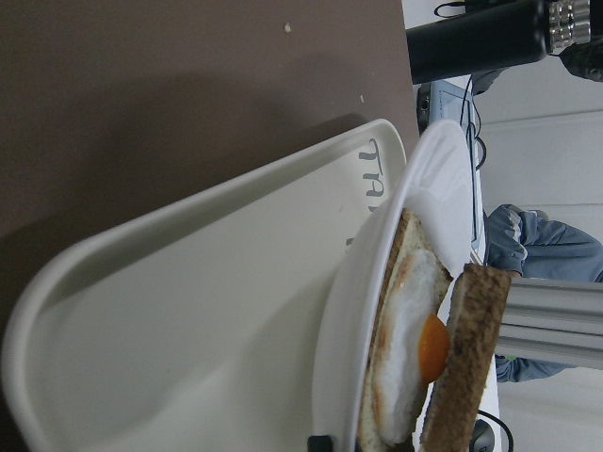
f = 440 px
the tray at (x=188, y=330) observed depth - 163 mm
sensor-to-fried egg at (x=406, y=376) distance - 153 mm
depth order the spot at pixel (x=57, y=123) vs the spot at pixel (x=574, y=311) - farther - the spot at pixel (x=574, y=311)
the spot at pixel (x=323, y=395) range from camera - 163 mm
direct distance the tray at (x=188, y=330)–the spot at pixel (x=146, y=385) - 24 mm
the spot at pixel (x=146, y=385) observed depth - 147 mm
